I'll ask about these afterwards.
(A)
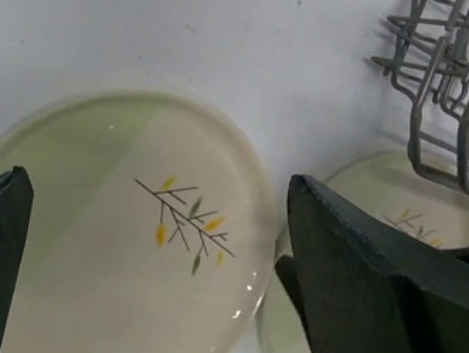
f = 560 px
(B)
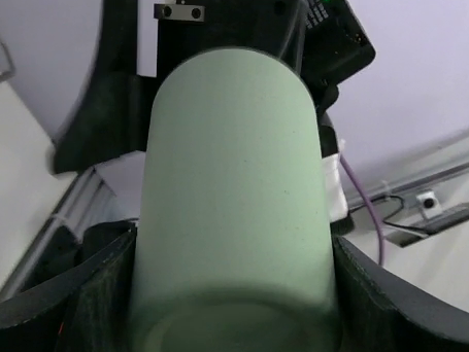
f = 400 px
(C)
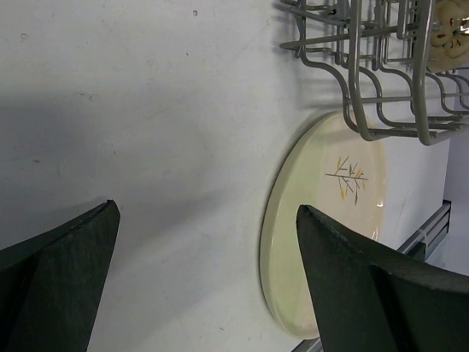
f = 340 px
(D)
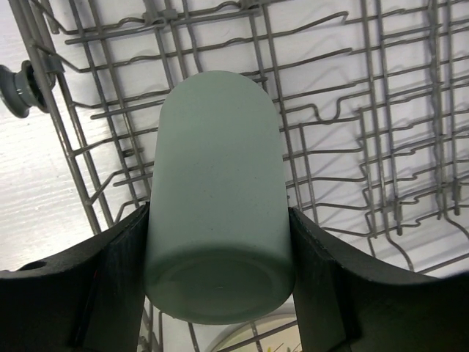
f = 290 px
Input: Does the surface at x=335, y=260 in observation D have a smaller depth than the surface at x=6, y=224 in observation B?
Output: yes
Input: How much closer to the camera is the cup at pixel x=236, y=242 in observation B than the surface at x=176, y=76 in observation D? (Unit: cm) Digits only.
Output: 14.8
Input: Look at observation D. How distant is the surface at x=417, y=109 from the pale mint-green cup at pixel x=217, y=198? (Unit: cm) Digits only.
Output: 30.9
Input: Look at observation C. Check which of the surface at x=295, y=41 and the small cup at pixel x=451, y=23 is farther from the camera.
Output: small cup at pixel x=451, y=23
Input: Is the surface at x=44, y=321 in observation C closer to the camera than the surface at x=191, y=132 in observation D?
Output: yes
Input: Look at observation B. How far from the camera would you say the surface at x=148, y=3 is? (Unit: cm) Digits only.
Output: 68.5
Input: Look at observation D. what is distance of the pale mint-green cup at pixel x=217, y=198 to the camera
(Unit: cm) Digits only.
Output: 10.6
